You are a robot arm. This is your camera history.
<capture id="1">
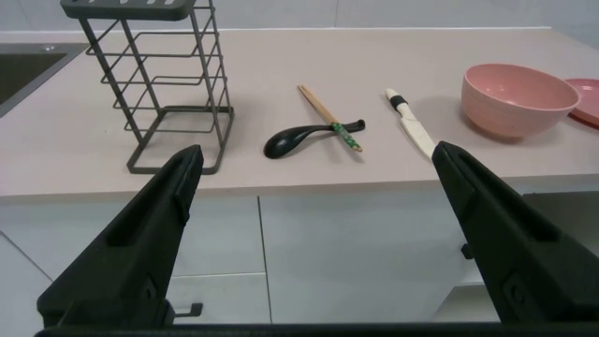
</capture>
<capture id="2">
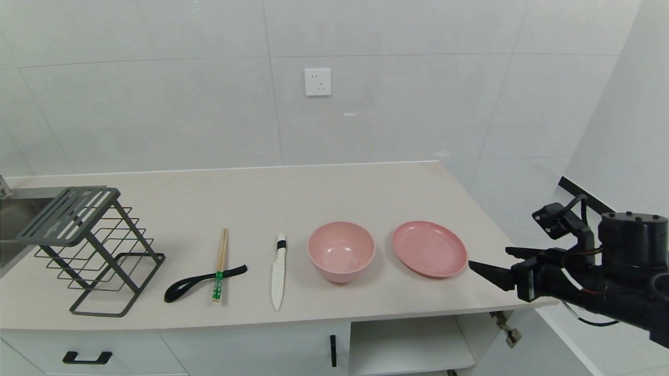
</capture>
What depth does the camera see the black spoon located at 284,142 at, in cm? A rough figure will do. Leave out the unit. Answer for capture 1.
42

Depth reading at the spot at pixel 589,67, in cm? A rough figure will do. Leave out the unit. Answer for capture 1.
68

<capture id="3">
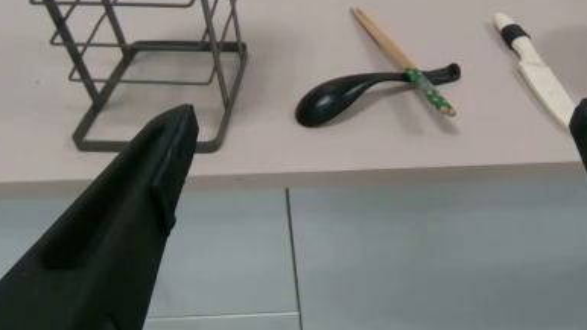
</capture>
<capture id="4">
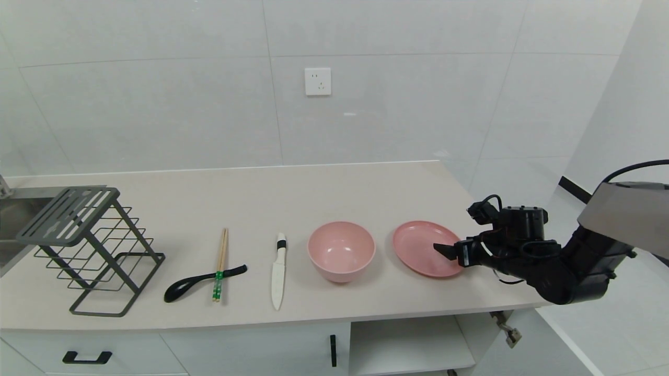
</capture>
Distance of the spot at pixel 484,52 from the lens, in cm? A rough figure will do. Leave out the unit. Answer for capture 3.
49

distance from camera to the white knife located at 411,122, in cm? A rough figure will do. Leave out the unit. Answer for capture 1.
48

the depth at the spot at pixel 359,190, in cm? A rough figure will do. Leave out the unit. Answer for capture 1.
39

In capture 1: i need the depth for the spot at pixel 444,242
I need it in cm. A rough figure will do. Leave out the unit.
52

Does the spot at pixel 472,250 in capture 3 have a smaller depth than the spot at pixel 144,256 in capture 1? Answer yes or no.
No.

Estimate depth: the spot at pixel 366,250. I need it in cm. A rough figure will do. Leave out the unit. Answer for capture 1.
52

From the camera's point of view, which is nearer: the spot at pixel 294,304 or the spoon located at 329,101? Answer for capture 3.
spoon located at 329,101

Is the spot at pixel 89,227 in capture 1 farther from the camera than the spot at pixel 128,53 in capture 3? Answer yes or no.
No.

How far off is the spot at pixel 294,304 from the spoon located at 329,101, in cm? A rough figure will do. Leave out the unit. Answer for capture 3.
25

